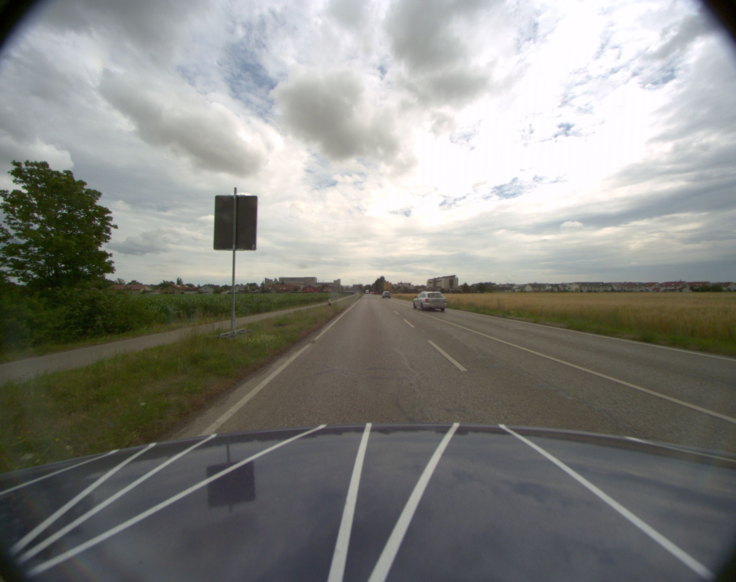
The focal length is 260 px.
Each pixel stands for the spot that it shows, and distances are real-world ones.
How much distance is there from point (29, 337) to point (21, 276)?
4657 mm

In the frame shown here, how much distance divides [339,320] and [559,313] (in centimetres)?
1124

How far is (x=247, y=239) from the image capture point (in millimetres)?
7394

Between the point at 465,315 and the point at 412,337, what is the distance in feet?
30.4

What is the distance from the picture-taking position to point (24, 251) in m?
8.84

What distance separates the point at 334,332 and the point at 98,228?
11.1 meters

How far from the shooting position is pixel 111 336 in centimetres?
993

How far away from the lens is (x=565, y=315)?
12.0m

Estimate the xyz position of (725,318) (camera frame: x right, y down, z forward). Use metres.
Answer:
(10.77, 0.75, 7.81)

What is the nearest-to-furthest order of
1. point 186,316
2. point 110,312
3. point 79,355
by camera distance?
point 79,355 < point 110,312 < point 186,316

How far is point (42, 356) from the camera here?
6.87m

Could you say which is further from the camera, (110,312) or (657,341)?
(110,312)

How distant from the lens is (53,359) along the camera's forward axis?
22.5 ft

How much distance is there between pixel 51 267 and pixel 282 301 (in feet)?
54.0

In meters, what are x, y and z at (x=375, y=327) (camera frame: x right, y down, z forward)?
(0.26, 1.53, 11.72)

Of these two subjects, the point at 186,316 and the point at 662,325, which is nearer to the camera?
the point at 662,325

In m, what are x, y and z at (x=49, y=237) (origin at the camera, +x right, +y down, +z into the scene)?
(-11.57, -2.05, 9.35)

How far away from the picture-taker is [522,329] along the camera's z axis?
10945 mm

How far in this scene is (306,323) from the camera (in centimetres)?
1161

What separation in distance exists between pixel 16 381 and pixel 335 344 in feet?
21.9

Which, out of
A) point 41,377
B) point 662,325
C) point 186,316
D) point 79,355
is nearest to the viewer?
point 41,377

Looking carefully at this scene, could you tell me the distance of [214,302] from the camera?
58.1 feet
